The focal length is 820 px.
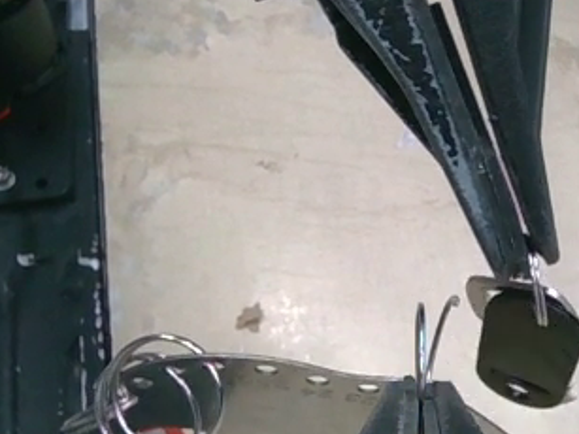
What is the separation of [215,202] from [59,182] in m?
0.083

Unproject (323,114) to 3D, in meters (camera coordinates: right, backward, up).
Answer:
(0.022, -0.510, 0.063)

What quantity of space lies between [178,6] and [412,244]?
0.761 ft

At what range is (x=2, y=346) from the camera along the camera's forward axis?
1.398ft

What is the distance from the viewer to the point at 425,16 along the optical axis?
0.457 ft

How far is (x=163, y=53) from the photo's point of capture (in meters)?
0.538

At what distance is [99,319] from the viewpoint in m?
0.435

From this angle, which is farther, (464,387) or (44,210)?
(44,210)

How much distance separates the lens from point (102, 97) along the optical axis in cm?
51.8

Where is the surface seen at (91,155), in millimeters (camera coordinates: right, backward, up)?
(-109, -489, 34)

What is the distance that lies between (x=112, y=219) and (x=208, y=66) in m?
0.122

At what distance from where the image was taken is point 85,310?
43.8 centimetres

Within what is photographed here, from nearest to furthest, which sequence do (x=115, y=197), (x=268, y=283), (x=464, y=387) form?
(x=464, y=387) → (x=268, y=283) → (x=115, y=197)

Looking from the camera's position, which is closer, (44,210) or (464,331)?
(464,331)

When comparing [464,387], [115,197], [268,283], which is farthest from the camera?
[115,197]

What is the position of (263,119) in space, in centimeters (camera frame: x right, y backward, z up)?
(-1.4, -50.7, 5.9)

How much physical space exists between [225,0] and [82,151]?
150 millimetres

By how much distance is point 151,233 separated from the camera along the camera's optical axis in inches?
18.33

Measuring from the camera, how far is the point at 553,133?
499 millimetres

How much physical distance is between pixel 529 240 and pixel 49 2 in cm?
43.2

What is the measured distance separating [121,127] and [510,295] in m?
0.381

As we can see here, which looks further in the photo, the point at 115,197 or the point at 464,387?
the point at 115,197

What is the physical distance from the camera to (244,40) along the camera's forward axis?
54.3cm
